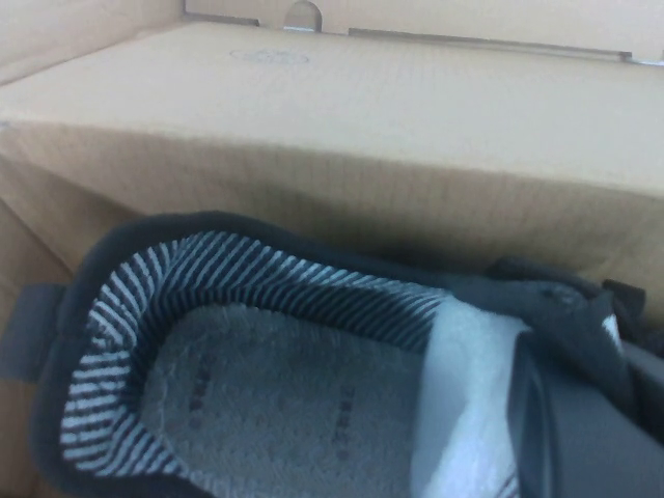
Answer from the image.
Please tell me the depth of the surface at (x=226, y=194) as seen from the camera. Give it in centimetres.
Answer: roughly 17.1 cm
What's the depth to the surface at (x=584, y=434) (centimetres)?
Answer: roughly 7.9 cm
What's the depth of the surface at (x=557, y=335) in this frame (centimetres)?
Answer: roughly 10.6 cm
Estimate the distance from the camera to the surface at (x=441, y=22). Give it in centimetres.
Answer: roughly 33.2 cm
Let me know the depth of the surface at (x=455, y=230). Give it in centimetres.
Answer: roughly 16.5 cm
